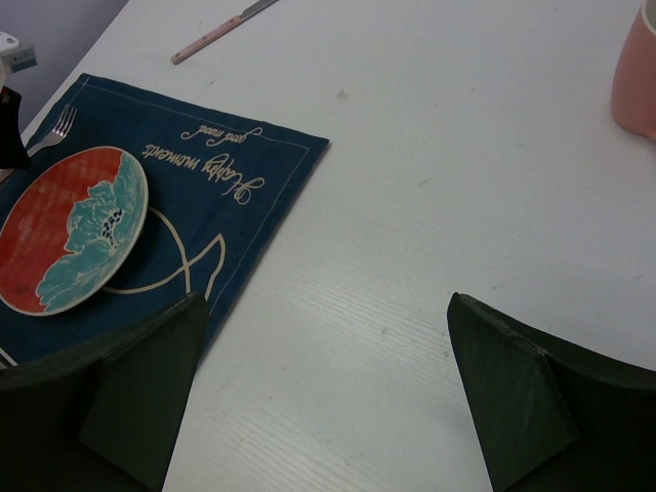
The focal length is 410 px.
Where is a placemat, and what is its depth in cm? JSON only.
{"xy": [227, 174], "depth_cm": 45.6}
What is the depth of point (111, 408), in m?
0.086
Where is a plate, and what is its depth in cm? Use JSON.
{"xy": [72, 230], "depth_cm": 48.3}
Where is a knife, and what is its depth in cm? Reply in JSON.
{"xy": [223, 30], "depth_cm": 56.7}
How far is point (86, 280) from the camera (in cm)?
43.7
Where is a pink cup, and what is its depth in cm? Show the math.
Pixel: (633, 84)
Endpoints: (633, 22), (633, 132)
Size in pixels = 132 - 22 = 110 px
Physical size ≈ 9.0 cm
Distance from the camera = focal length × physical size / size in pixels = 410 × 9.0 / 110 = 33.5 cm
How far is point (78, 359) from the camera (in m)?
0.085
